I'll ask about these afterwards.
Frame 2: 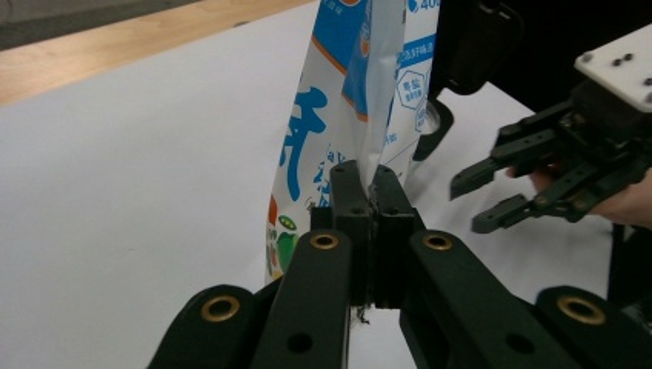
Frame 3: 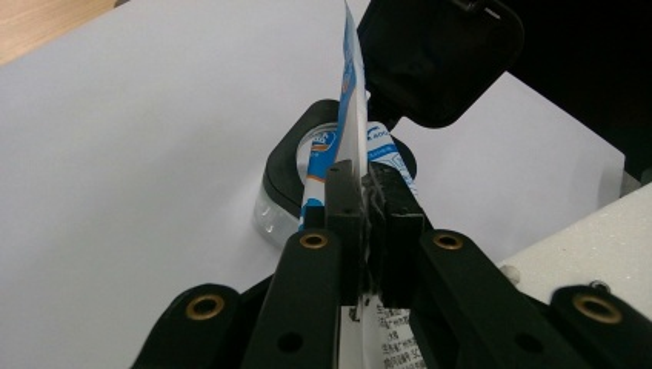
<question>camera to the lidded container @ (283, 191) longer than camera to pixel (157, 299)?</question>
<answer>nope</answer>
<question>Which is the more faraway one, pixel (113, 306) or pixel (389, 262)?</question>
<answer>pixel (113, 306)</answer>
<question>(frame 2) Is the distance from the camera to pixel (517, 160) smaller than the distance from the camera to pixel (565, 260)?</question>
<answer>yep</answer>
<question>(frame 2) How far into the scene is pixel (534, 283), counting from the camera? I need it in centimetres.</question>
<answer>31.7 cm</answer>
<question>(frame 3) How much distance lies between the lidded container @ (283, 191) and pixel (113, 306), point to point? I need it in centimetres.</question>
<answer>12.7 cm</answer>
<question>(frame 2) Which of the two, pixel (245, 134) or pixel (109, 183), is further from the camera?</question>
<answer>pixel (245, 134)</answer>
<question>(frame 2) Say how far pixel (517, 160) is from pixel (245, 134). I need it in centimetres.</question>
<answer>23.3 cm</answer>
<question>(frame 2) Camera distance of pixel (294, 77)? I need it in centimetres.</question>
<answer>38.6 cm</answer>
